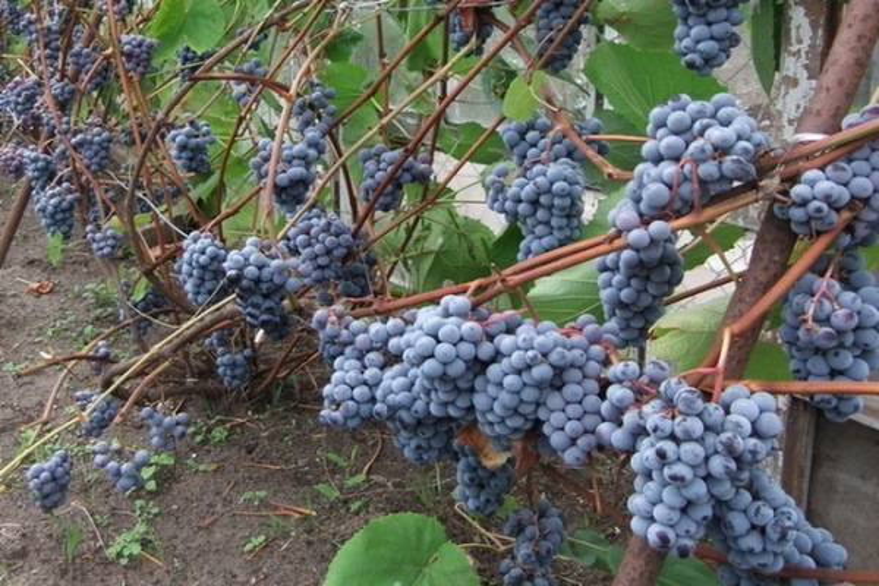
I'd like the distance from the camera to the blue grape cluster at pixel x=695, y=459. Measure in feet. Roughly is fine. Answer: 3
teleop here, will the blue grape cluster at pixel x=695, y=459 fit between the pads at 0.7 ft open? Yes or no? Answer: Yes
Can you tell how far the green leaf at pixel x=643, y=79 is from the camera? Measure in feet. Roughly is fine. Answer: 5
